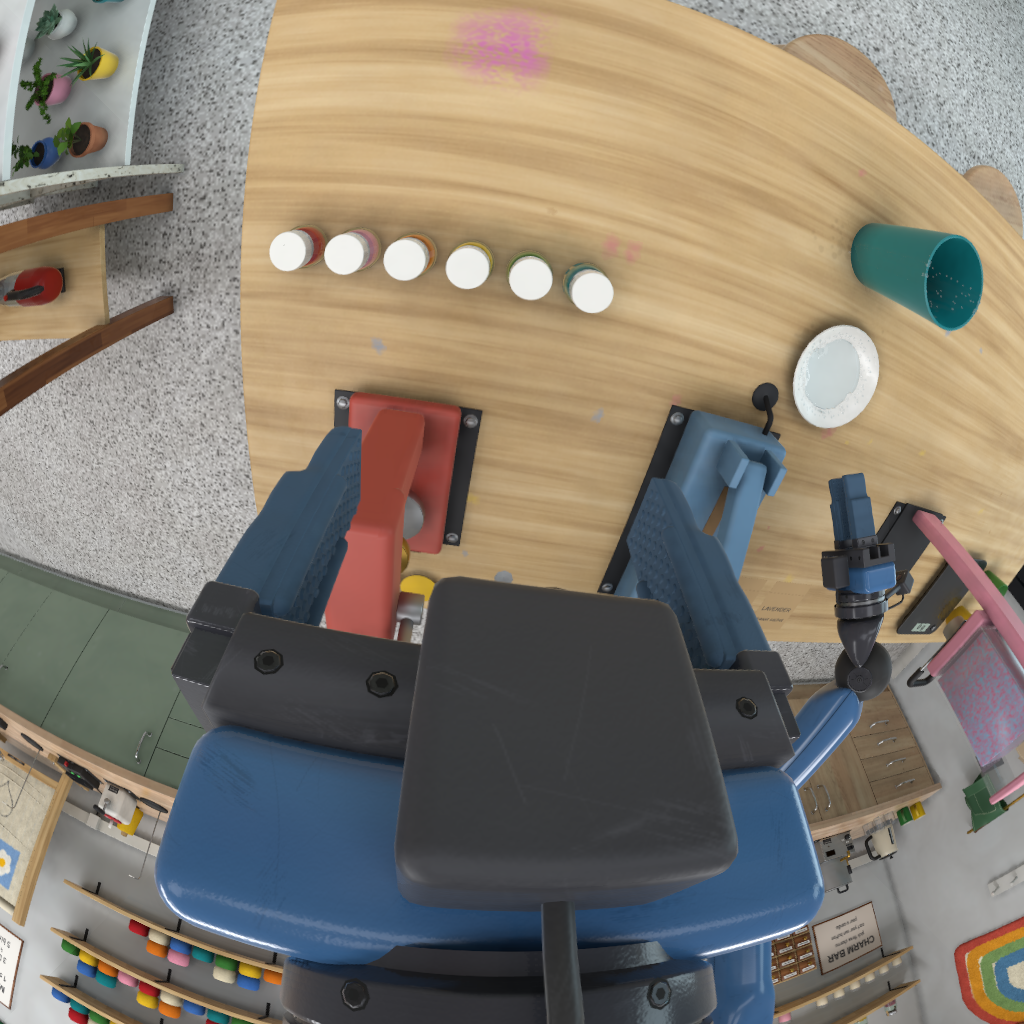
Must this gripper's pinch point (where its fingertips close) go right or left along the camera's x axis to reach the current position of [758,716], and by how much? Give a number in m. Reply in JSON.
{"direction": "right", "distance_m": 0.046}

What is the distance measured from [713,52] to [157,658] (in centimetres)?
243.7

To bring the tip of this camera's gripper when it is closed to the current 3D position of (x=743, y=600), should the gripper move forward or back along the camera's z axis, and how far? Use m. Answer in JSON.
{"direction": "back", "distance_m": 0.047}

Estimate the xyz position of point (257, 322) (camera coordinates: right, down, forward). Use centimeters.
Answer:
(-27.2, -20.2, 43.6)

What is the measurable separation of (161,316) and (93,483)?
95.1 centimetres

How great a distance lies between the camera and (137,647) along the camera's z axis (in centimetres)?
162.6

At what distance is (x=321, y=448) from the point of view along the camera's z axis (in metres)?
0.130

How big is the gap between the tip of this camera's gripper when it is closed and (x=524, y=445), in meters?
0.380

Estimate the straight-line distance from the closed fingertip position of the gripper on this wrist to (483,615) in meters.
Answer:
0.108

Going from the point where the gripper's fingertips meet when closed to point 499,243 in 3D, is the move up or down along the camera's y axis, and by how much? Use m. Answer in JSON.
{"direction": "up", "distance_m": 0.243}

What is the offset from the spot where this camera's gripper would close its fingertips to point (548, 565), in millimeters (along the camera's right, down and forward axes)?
(51, 80, 480)

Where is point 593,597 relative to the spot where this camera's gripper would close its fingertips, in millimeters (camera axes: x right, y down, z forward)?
(13, 19, -101)

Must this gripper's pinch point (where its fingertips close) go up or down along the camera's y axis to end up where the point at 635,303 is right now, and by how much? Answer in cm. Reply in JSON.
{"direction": "up", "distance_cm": 19.9}

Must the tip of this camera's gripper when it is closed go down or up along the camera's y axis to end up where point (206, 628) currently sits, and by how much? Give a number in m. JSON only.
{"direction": "down", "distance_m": 0.030}

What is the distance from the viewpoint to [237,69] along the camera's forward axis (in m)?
0.724

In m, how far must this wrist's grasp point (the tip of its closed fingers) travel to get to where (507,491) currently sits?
0.410

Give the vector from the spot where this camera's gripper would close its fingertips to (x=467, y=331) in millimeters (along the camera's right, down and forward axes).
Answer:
(-42, -171, 296)

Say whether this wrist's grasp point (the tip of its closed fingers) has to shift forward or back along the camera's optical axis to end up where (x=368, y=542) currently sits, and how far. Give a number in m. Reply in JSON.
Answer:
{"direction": "forward", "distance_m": 0.170}

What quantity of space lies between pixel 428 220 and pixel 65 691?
2304mm

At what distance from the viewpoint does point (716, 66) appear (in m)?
0.282
